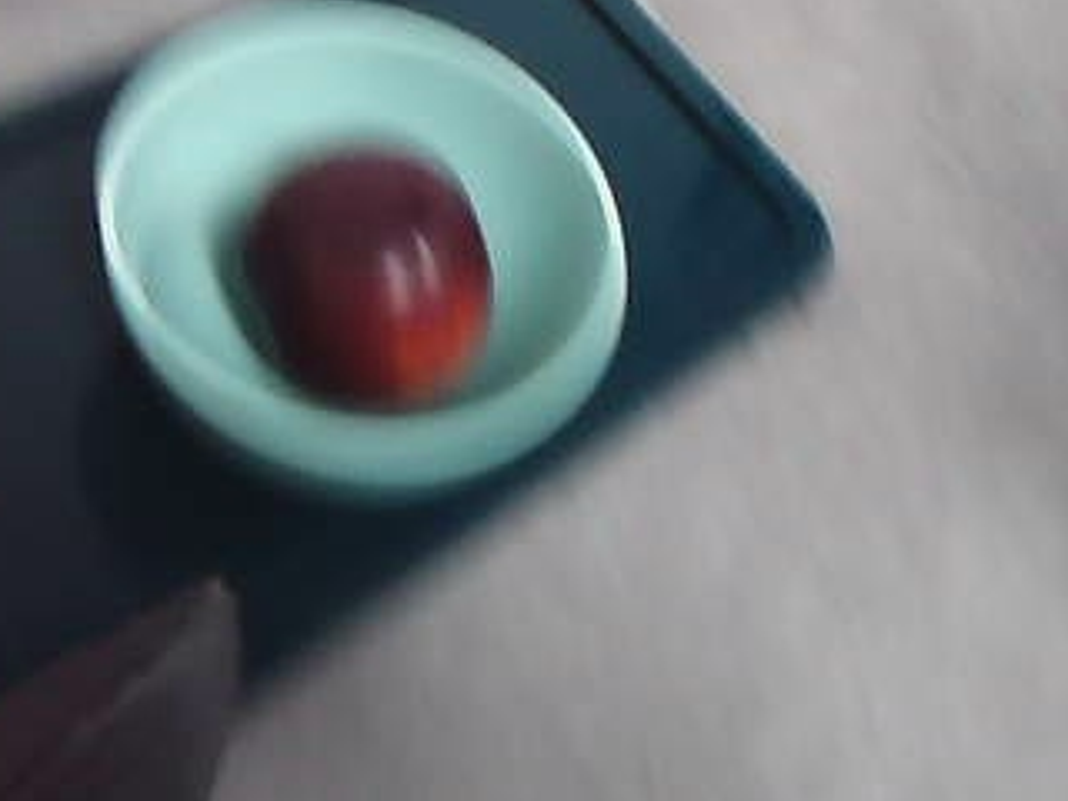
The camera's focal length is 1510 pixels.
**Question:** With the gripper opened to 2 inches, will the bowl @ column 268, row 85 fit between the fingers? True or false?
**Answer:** false

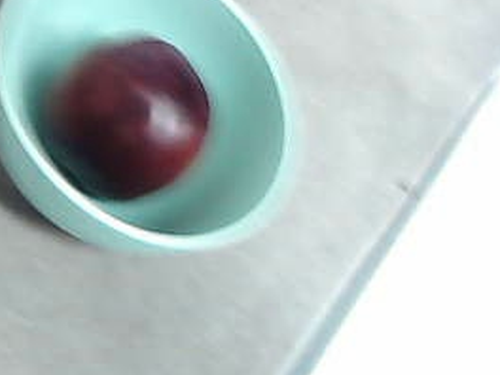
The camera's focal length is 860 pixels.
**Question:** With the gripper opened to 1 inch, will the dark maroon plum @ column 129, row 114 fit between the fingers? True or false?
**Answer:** false

